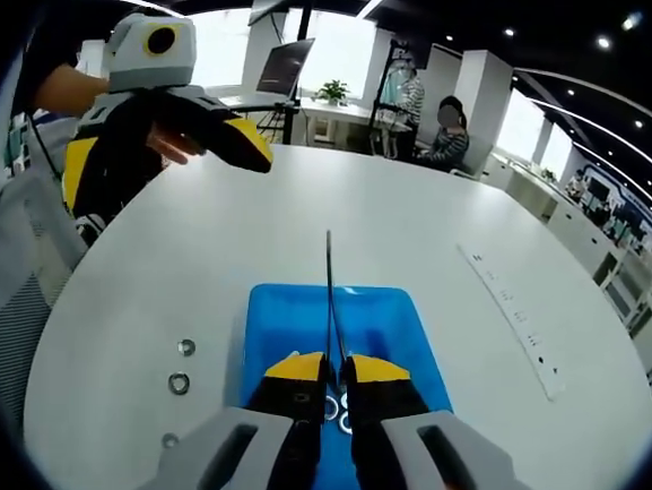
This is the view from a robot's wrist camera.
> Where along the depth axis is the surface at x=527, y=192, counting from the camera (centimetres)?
211.8 cm.
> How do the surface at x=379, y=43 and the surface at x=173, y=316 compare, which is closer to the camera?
The surface at x=173, y=316.
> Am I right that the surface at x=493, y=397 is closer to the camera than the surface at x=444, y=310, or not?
Yes.
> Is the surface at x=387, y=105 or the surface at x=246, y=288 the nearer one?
The surface at x=246, y=288.
